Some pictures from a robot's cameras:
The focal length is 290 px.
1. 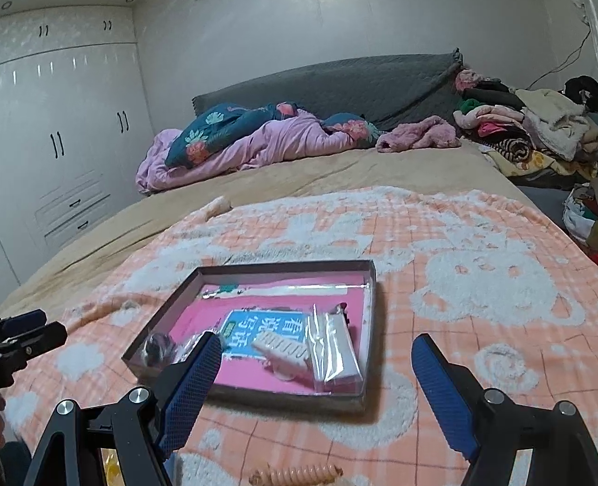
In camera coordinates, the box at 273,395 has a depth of 23.2cm.
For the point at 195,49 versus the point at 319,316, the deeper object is the point at 195,49.
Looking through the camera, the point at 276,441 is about 21.5cm away.
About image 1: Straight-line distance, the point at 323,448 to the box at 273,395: 6.7cm.
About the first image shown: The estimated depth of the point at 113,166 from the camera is 221.2cm.
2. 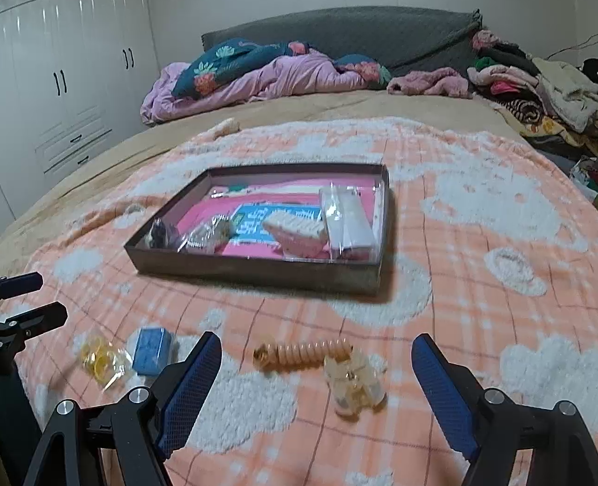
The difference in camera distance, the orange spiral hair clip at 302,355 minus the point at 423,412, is 4.7cm.
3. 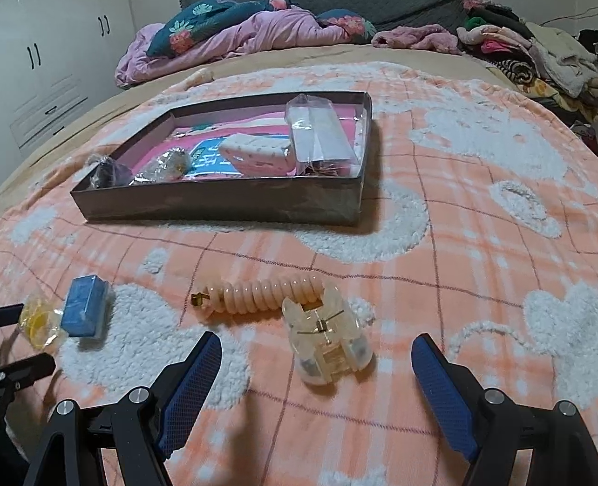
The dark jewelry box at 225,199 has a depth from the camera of 20.2cm.
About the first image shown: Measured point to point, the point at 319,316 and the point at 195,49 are 282.8cm apart.
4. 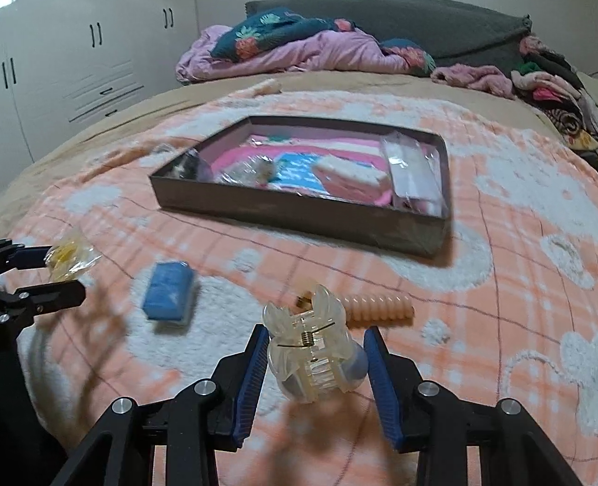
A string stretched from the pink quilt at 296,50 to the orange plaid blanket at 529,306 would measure 156.9cm.
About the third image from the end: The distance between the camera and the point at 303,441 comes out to 15.9cm.
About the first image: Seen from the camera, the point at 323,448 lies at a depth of 20.3cm.
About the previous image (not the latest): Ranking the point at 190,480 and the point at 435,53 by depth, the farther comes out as the point at 435,53.
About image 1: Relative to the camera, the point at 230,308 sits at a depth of 41.2cm.
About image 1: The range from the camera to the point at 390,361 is 27.3cm.
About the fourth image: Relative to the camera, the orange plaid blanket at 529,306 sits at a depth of 15.6cm.
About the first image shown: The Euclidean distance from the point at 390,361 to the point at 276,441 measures 14.4cm.
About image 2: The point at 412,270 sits 26.1cm from the camera.
